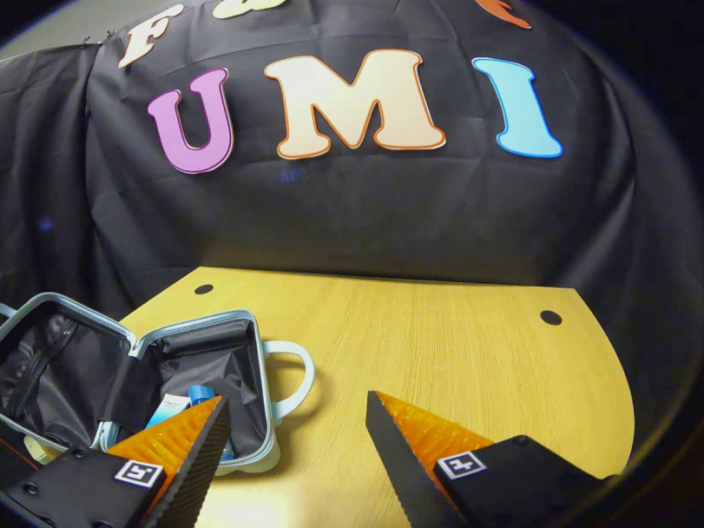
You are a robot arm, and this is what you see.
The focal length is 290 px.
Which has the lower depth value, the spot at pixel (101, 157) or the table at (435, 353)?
The table at (435, 353)
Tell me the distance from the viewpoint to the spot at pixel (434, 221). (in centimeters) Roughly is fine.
About 61 cm
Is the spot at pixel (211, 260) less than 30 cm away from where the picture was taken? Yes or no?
No
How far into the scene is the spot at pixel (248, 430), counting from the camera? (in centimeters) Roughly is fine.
About 27 cm
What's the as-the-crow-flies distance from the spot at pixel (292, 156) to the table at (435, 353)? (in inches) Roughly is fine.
About 22 in
